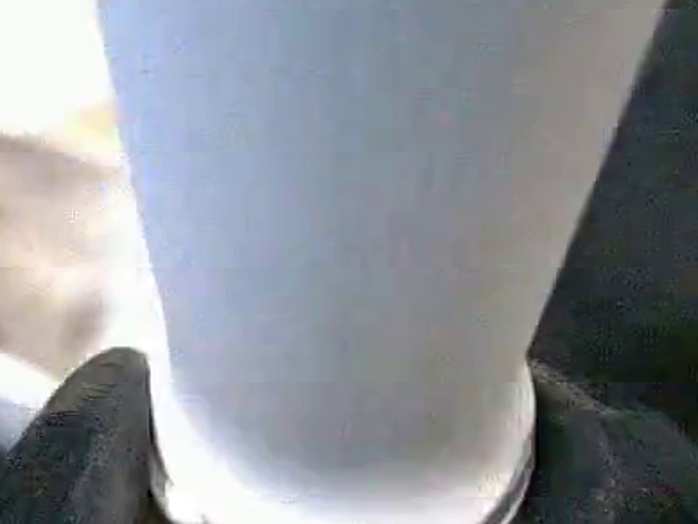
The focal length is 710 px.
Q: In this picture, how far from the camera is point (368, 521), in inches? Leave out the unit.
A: 3.2
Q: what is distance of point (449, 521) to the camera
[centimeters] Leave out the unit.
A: 8.4
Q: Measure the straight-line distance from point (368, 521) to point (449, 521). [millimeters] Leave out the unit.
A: 10
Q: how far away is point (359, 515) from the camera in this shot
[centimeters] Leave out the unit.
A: 8.1
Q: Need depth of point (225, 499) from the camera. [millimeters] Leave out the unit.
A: 84
